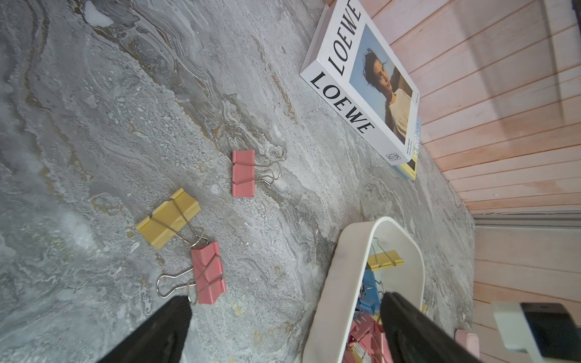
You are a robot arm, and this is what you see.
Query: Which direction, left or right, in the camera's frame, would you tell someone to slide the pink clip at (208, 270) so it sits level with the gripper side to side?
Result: Right.
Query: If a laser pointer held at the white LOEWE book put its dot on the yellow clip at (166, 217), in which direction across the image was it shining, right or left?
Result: Left.
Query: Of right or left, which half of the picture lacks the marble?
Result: Right.
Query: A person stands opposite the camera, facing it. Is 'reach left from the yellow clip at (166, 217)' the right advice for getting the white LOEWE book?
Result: Yes.
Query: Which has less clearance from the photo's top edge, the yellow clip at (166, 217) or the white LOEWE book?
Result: The white LOEWE book.
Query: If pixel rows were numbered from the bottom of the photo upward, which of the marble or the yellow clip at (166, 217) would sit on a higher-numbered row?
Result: The marble.
